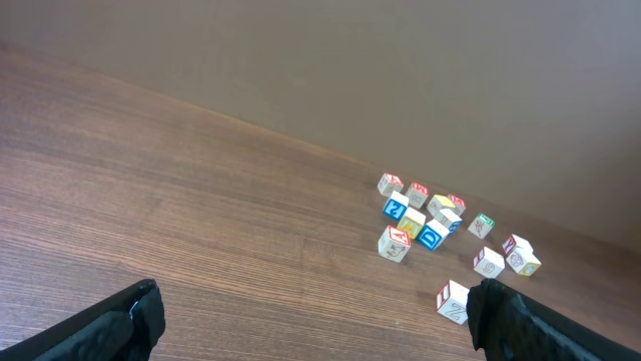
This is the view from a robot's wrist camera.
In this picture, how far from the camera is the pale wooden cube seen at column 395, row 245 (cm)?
41.3cm or so.
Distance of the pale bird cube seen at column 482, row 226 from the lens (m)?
Approximately 0.566m.
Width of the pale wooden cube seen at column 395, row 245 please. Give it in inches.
1.5in
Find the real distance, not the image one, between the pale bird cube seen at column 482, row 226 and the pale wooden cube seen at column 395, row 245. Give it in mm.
That's roughly 241mm.
